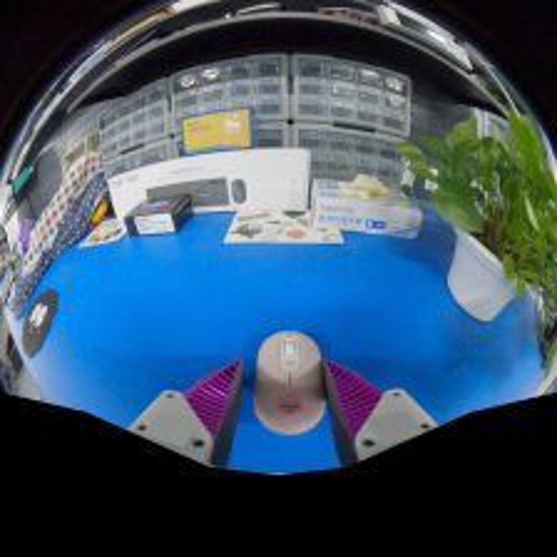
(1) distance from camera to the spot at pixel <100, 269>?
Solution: 32.7 cm.
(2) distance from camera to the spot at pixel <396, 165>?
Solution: 42.5 cm.
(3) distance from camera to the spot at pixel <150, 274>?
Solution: 31.0 cm.
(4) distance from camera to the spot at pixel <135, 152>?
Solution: 42.3 cm.
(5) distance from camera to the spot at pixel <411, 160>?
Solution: 21.8 cm.
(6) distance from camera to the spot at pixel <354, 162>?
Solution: 43.9 cm.
